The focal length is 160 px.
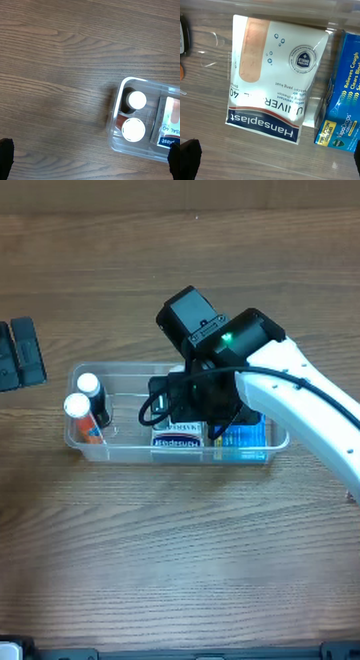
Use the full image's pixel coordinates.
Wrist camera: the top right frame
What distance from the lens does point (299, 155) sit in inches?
8.35

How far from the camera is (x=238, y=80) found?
0.488ft

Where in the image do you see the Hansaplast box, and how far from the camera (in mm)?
(272,75), 138 mm

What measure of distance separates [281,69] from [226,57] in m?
0.086

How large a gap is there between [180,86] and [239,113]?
113 millimetres

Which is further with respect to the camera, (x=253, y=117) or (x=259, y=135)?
(x=259, y=135)

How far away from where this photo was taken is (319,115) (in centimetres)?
17.4

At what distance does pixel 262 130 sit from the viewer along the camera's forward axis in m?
0.156

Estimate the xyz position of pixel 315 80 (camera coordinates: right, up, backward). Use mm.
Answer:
(50, 10, -176)

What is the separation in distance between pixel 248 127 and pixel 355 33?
0.402 ft

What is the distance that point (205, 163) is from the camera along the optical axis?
0.256 m

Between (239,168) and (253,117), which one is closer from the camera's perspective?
(253,117)

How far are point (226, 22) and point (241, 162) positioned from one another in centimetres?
19.1

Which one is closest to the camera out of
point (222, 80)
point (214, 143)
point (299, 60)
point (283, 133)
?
point (299, 60)

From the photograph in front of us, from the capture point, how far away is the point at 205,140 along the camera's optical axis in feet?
0.789

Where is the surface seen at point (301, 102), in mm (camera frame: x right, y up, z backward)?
(27, -11, -139)

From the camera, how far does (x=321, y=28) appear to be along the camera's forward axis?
15.9cm

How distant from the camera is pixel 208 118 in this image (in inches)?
8.92
